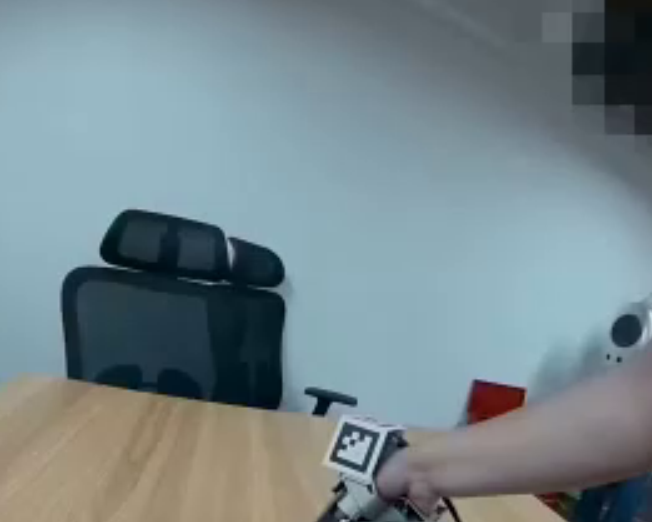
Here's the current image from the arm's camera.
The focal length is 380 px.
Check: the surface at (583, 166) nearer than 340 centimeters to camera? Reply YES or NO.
YES
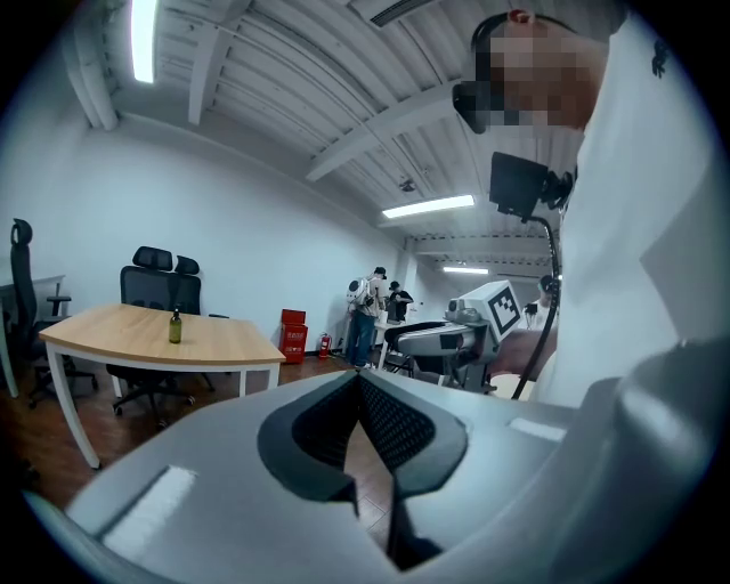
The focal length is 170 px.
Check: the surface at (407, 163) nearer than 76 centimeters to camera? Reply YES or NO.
NO
